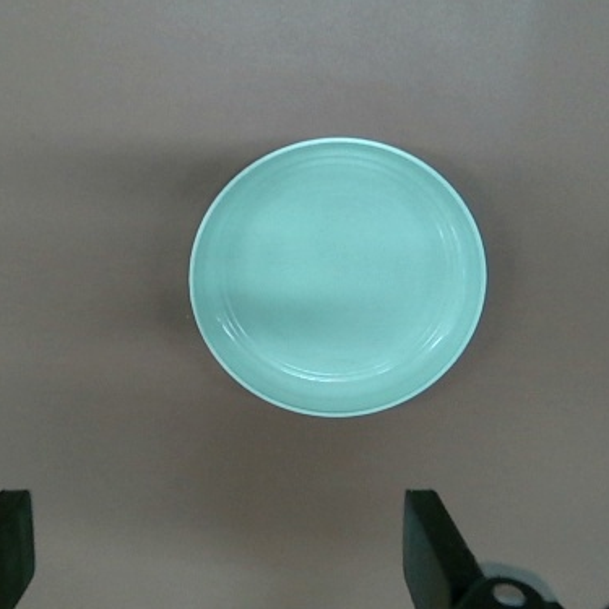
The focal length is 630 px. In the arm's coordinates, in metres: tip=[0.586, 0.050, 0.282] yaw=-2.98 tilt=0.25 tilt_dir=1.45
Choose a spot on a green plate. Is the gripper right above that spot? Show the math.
Green plate: pixel (340, 259)
Where the gripper would land: (274, 221)
Offset right in the picture ≈ 0.045 m
Offset up in the picture ≈ -0.028 m
Picture right, in the arm's axes = (cos(yaw), sin(yaw)) = (cos(-2.98), sin(-2.98)) = (-0.987, -0.161)
Picture up, in the arm's axes = (-sin(yaw), cos(yaw)) = (0.161, -0.987)
Move = offset right × picture right + offset up × picture up = 0.045 × (-0.987, -0.161) + (-0.028) × (0.161, -0.987) = (-0.049, 0.020) m
Goal = tip + move = (0.586, 0.050) + (-0.049, 0.020) = (0.537, 0.070) m
Distance to move = √((-0.049)² + 0.020²) = 0.053 m
Lined up (within 0.02 m)? 0.053 ≥ 0.02, so no
